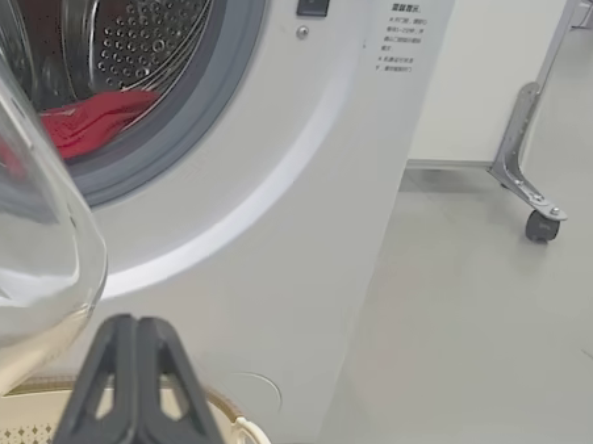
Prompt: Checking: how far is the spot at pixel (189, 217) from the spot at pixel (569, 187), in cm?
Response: 108.5 centimetres

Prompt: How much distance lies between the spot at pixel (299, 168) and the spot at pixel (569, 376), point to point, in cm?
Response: 55.7 centimetres

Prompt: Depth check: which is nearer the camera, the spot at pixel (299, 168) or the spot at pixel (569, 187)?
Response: The spot at pixel (299, 168)

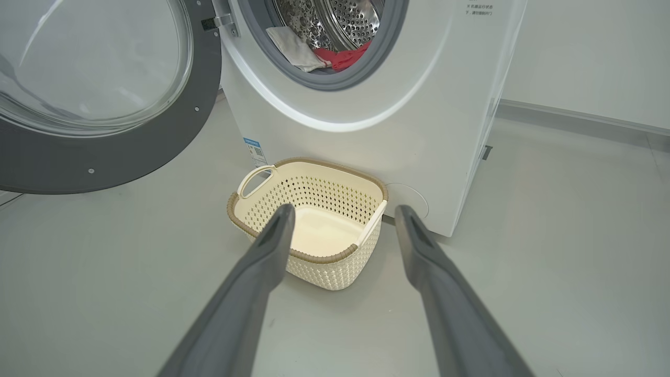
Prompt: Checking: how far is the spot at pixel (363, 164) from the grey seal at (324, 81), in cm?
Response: 17.2 centimetres

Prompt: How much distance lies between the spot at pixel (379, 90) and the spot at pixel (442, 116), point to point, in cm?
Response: 11.2 centimetres

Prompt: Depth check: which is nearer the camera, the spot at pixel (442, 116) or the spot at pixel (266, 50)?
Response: The spot at pixel (442, 116)

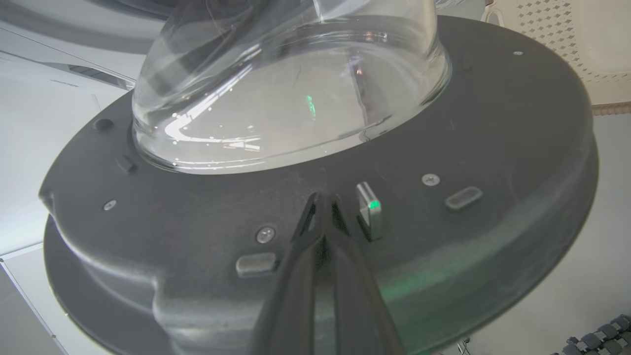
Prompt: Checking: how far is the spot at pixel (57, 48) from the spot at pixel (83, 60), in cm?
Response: 3.4 centimetres

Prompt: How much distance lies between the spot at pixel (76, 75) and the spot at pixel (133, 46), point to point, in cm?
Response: 8.4 centimetres

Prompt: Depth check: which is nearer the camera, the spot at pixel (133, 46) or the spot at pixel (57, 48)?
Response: The spot at pixel (57, 48)

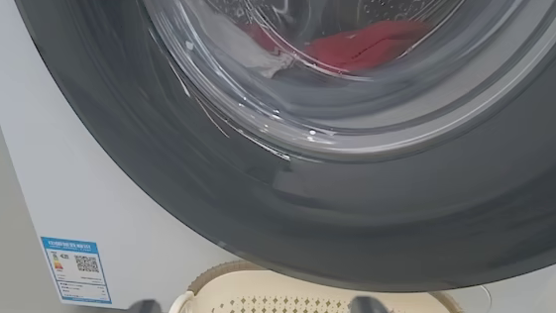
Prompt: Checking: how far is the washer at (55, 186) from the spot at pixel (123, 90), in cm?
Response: 16.3 centimetres

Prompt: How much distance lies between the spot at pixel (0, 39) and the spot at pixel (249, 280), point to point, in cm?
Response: 31.9 centimetres

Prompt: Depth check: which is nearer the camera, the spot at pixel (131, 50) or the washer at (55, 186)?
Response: The spot at pixel (131, 50)

